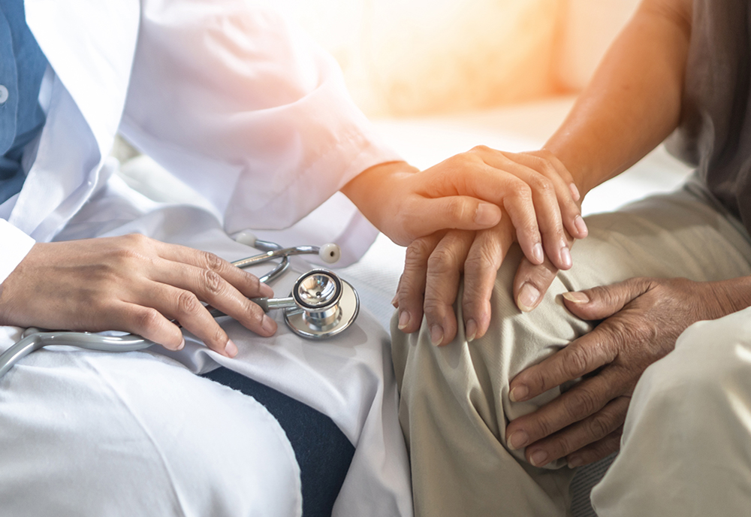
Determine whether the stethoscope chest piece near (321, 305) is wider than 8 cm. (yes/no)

no

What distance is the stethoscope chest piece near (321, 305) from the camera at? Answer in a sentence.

The stethoscope chest piece near (321, 305) appears at a camera distance of 45.5 cm.

